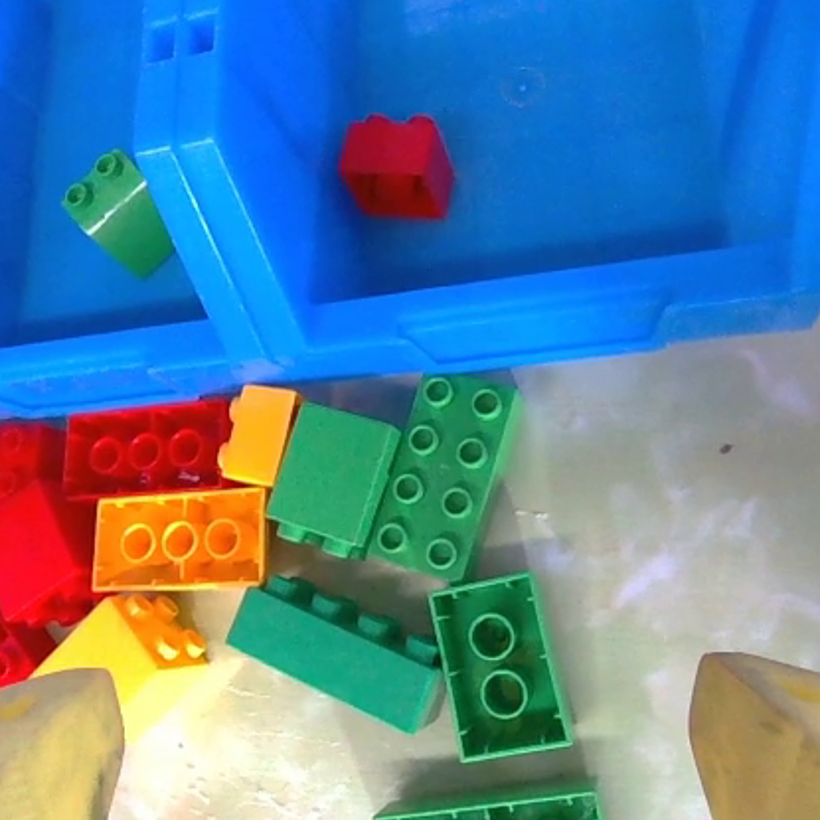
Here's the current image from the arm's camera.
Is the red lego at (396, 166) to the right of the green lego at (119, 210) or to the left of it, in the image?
right
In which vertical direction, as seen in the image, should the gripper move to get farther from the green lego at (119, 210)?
down
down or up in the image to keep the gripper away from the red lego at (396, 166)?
down
